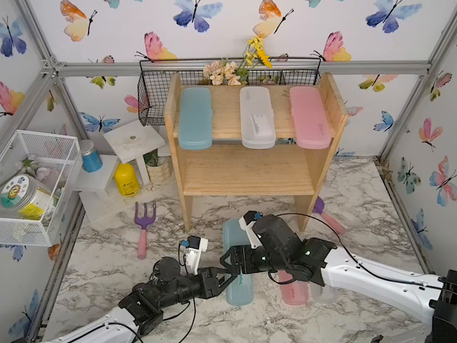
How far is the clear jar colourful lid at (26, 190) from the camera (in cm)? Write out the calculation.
Real size ~ 6.9 cm
Edge pixels: (25, 206), (26, 175)
Apparent size = sqrt((26 - 25)**2 + (206 - 175)**2) = 31 px
Focal length ~ 300 px
Depth = focal length * real size / apparent size = 300 * 6.9 / 31 = 66.8 cm
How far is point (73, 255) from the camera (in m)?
0.971
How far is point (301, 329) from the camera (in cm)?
82.7
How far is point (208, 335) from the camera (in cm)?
82.0
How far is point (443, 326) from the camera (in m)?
0.415
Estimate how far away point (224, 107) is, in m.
0.761
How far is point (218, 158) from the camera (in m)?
0.944
